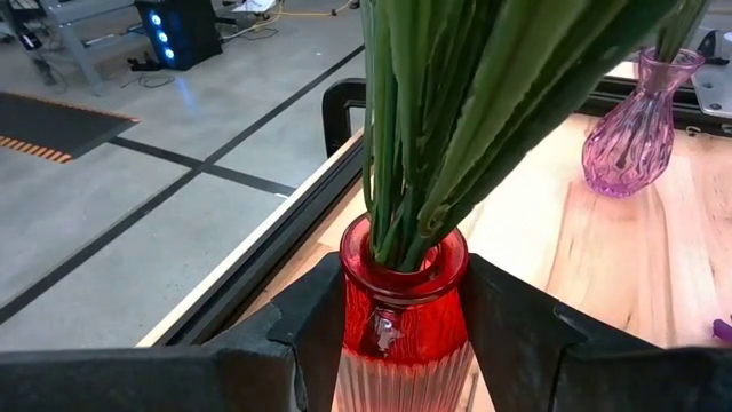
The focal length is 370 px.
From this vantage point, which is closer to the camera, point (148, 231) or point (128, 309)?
point (128, 309)

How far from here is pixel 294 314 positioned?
0.230ft

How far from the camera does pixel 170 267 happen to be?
4.350 ft

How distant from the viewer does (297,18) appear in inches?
143.12

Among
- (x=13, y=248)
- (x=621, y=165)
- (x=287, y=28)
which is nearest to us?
(x=621, y=165)

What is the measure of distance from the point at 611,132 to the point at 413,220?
0.273 meters

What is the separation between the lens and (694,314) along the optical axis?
0.718 ft

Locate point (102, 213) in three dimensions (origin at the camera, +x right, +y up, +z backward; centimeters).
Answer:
(-115.5, -1.6, -158.3)

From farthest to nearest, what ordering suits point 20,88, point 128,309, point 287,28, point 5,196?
point 287,28 > point 20,88 > point 5,196 > point 128,309

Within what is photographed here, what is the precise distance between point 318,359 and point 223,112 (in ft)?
8.006

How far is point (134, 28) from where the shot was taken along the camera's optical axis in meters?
2.789

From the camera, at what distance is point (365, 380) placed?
0.340 feet

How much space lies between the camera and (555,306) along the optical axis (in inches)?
2.86

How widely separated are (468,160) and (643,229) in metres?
0.276

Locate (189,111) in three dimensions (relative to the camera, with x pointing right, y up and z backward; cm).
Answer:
(-112.7, 61.2, -229.9)

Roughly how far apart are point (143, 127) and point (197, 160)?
23.89 inches

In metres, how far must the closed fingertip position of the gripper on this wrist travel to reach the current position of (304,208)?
0.188

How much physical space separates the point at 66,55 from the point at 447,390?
3584 mm

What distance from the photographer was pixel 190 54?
2873 millimetres

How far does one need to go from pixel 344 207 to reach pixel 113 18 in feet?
11.114

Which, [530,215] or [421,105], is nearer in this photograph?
[421,105]

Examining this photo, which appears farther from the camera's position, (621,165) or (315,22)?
(315,22)

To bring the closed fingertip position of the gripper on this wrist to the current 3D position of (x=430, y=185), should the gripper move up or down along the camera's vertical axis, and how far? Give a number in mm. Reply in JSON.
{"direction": "up", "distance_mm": 24}

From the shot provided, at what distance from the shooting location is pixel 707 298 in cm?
22.6

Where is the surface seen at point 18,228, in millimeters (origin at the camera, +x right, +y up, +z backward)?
(-1470, -78, -1534)

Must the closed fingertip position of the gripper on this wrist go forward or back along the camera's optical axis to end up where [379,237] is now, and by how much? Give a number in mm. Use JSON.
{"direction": "back", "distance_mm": 18}

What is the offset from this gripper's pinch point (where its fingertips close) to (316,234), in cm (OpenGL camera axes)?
(-5.1, 0.1, -17.3)
